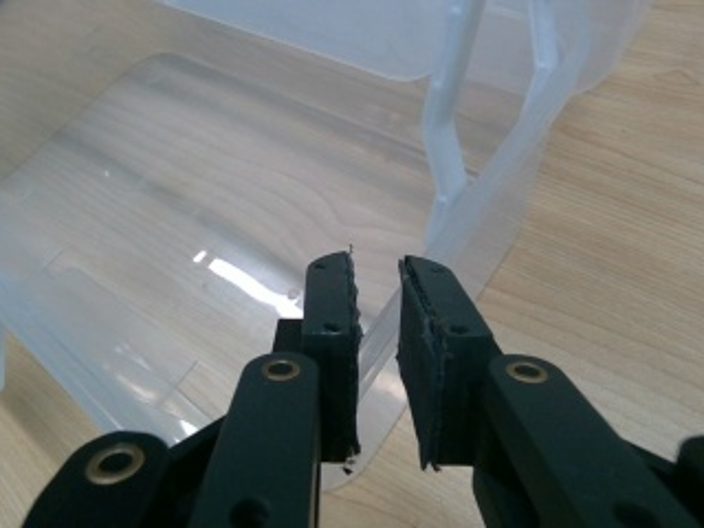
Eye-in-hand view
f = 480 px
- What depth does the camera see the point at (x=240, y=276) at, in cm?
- ~24.3 cm
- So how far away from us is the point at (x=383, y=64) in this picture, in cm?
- ~30.4 cm
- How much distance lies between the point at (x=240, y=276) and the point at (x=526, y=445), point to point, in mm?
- ~202 mm
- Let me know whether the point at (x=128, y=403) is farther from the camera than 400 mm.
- no
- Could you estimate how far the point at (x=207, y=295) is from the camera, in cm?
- ~24.1 cm
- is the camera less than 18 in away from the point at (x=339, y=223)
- yes
